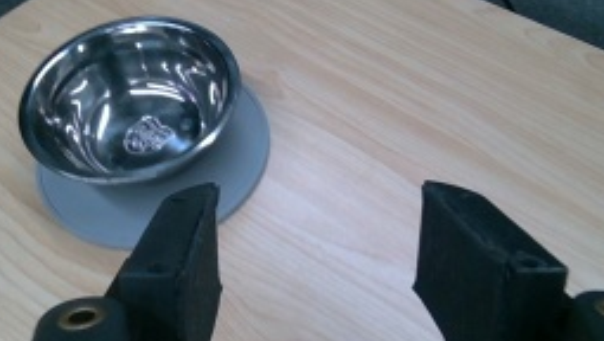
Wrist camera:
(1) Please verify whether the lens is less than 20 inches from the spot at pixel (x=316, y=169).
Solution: Yes.
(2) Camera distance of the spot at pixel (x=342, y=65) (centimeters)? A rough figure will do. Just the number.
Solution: 40
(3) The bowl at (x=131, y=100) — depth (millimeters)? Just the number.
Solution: 363
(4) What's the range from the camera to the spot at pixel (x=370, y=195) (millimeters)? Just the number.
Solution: 335
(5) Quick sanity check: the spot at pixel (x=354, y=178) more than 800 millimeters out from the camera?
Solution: No.
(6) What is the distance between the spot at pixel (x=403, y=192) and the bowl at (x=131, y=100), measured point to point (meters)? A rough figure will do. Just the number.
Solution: 0.20
